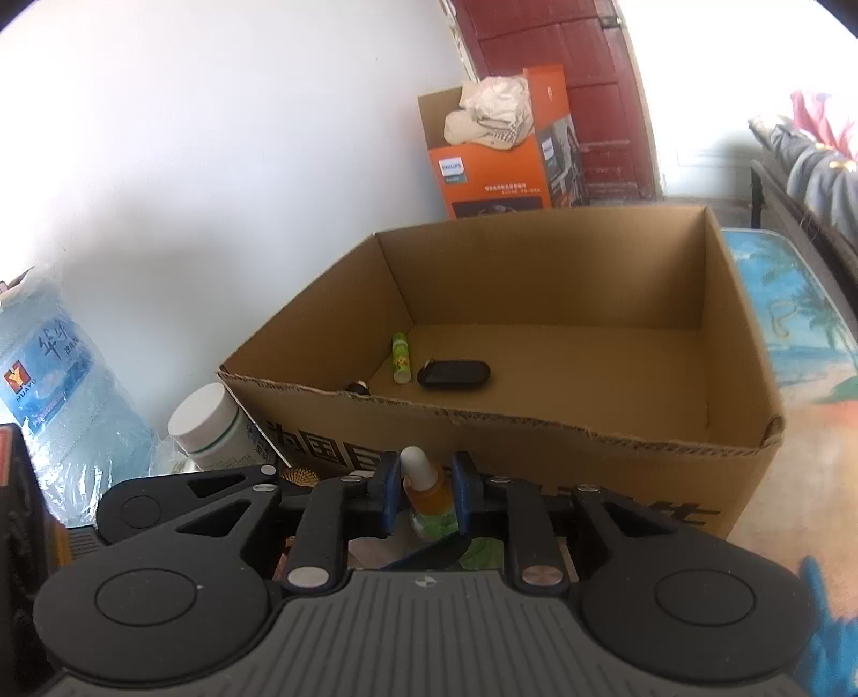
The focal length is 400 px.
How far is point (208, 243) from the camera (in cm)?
78.5
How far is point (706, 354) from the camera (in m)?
0.25
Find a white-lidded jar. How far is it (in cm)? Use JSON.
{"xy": [212, 425], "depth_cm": 21.9}
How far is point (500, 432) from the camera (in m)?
0.15
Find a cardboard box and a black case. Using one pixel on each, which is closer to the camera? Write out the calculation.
Cardboard box: at (739, 349), depth ≈ 14.1 cm
Black case: at (455, 373), depth ≈ 32.9 cm
Comparison: 14.1 < 32.9
Closer to the camera: cardboard box
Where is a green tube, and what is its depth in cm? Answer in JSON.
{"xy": [399, 357], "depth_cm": 37.0}
